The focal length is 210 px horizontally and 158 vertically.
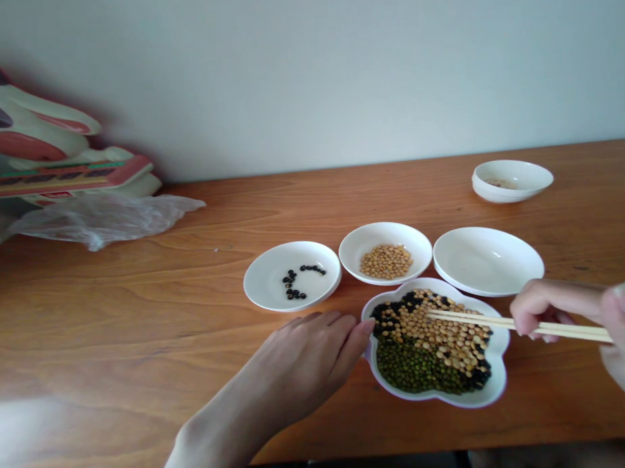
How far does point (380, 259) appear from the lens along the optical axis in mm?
289

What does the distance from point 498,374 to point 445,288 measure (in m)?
0.106

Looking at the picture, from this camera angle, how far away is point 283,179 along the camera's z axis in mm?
548

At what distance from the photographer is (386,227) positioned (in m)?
0.279

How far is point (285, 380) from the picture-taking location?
6.38 inches

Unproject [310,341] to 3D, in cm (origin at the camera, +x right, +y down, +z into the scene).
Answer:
(0.0, 12.4, 18.4)

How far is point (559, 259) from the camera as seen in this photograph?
0.722ft

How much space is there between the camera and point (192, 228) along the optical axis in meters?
0.478

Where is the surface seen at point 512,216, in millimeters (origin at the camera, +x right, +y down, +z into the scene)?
(335, -40, 288)

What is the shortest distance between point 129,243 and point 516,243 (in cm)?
64.4

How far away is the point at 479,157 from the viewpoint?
1.445 feet

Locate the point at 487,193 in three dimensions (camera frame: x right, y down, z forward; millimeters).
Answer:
(304, -97, 310)

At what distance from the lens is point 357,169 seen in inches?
20.17

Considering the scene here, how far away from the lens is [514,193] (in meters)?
0.290
